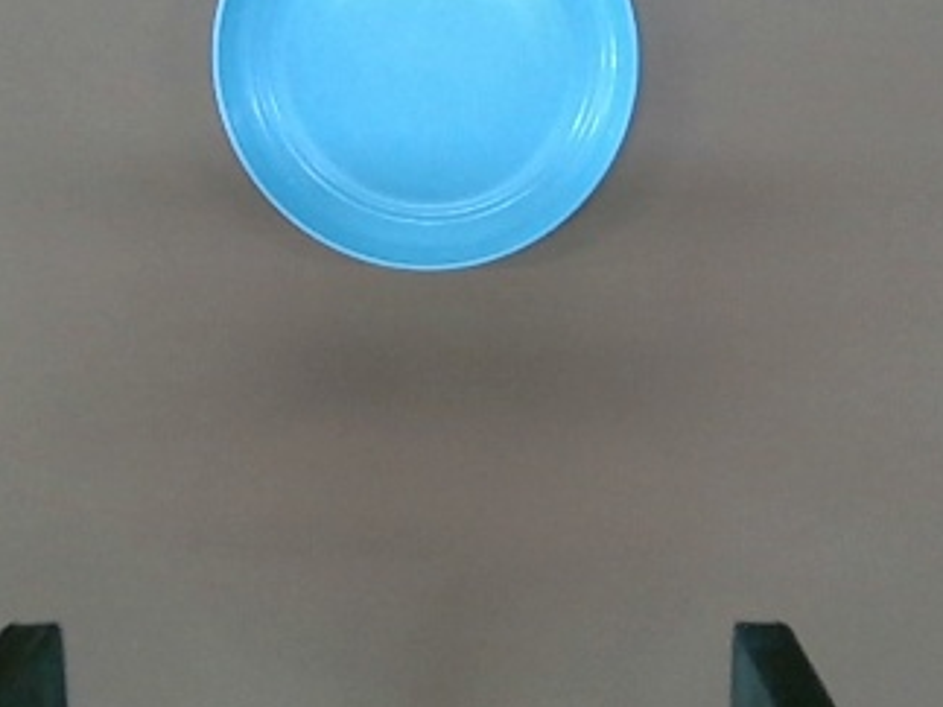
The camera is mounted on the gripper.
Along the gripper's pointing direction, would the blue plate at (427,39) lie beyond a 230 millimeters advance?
yes
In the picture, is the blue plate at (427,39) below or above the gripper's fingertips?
above
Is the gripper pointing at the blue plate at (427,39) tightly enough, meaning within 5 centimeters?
no
